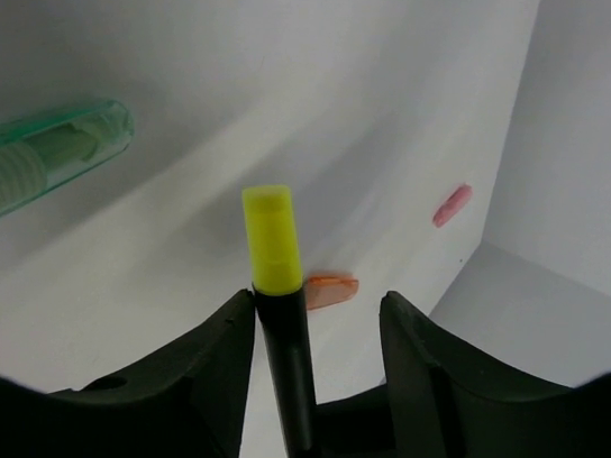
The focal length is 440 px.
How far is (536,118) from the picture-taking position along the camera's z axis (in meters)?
0.693

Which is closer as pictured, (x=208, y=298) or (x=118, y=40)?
(x=118, y=40)

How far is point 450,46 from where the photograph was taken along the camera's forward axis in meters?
0.363

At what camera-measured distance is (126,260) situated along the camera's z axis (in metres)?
0.201

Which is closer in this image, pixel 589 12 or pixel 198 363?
pixel 198 363

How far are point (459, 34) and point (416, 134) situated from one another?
0.090m

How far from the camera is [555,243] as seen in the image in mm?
803

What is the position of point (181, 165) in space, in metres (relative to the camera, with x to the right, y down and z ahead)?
(-0.056, -0.029, 0.202)

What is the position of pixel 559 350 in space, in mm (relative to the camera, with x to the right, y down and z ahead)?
(445, 213, 744)

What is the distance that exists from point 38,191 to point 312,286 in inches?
8.69

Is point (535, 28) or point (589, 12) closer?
point (589, 12)

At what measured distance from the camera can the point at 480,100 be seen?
476mm

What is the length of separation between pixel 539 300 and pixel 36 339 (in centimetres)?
84.5

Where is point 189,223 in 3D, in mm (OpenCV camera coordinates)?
(-57, -2, 221)

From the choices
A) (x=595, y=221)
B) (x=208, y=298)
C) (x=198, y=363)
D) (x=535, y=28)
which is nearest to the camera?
(x=198, y=363)

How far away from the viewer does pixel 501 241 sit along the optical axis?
88.5 centimetres

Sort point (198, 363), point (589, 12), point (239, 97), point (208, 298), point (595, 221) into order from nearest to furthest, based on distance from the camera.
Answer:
point (198, 363) → point (239, 97) → point (208, 298) → point (589, 12) → point (595, 221)

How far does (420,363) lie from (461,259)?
71.5 cm

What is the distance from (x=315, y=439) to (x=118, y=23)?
0.540 feet

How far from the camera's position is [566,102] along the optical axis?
25.58 inches

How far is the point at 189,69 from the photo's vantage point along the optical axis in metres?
0.185

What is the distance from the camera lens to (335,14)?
0.782 feet

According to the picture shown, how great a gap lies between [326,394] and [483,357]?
0.429 meters
